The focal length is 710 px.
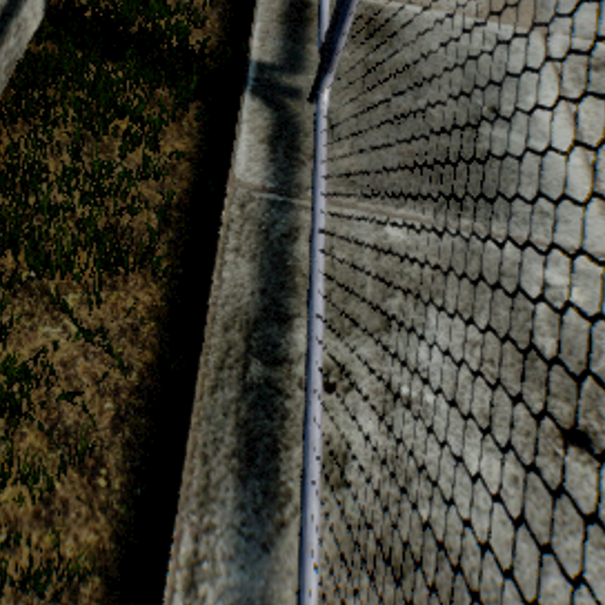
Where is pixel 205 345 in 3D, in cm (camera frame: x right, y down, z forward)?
(-41, 16, 296)

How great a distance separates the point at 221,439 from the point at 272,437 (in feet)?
0.64

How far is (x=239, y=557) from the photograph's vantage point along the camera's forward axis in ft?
8.49

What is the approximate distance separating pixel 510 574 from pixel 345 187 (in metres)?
2.62

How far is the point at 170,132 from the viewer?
3.82 metres

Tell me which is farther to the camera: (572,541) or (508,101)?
(508,101)

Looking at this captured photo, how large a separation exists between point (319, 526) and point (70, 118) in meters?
2.43

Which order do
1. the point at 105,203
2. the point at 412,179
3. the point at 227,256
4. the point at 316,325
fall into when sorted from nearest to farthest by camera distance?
the point at 316,325, the point at 227,256, the point at 105,203, the point at 412,179

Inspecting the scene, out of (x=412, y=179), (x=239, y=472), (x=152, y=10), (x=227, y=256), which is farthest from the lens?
(x=152, y=10)

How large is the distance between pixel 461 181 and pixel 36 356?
2.32 m

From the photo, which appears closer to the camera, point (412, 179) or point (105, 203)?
point (105, 203)

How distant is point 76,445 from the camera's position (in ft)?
8.78

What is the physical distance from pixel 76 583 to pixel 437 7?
4096mm

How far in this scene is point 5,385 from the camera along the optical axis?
2.84 m

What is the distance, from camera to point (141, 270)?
3289 mm

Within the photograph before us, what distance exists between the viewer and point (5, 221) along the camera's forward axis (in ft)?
10.4

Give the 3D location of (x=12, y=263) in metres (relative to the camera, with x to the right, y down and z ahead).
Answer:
(-1.33, -0.18, 3.13)

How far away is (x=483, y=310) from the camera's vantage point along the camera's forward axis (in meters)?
3.42

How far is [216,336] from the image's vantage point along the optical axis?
3.00 metres

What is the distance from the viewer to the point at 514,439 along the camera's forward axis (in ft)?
10.2

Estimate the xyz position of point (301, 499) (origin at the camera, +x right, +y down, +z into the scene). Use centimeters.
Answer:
(-3, 61, 256)

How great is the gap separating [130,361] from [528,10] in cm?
387

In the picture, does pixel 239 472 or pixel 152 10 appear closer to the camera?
pixel 239 472
